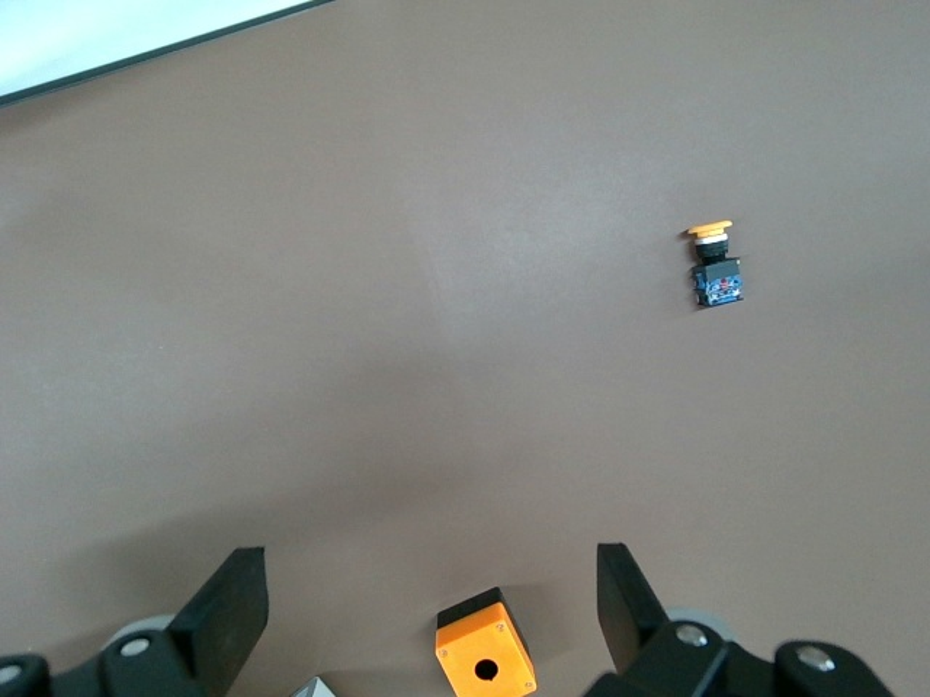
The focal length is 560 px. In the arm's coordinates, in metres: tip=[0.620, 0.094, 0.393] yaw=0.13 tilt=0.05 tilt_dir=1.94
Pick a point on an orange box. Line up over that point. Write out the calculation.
Orange box: pixel (483, 654)
Going straight down, the gripper lands at: (458, 382)
Offset right in the image ≈ 0.021 m
Offset up in the image ≈ -0.249 m
Image right, in the arm's axes = (cos(yaw), sin(yaw)) = (cos(0.13), sin(0.13)) = (0.992, 0.130)
Image up, in the arm's axes = (-sin(yaw), cos(yaw)) = (-0.130, 0.992)
Move = offset right × image right + offset up × image up = 0.021 × (0.992, 0.130) + (-0.249) × (-0.130, 0.992) = (0.053, -0.244) m
Target = tip + move = (0.620, 0.094) + (0.053, -0.244) = (0.673, -0.150) m
Distance to move = √(0.053² + (-0.244)²) = 0.250 m
Lined up already (within 0.02 m)? 0.250 ≥ 0.02, so no
